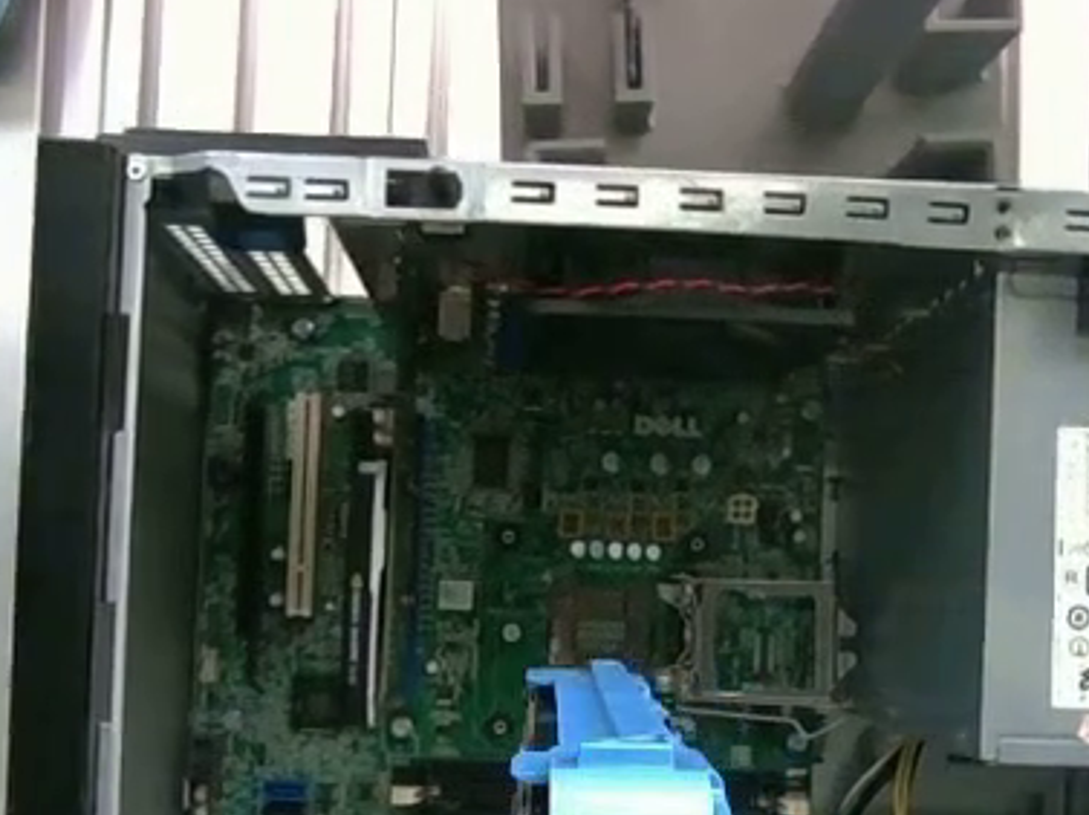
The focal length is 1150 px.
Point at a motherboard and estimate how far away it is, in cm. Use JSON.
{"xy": [446, 518], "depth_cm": 45.1}
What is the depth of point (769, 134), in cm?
46.8
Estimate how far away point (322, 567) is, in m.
0.45
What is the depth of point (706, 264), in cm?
31.2
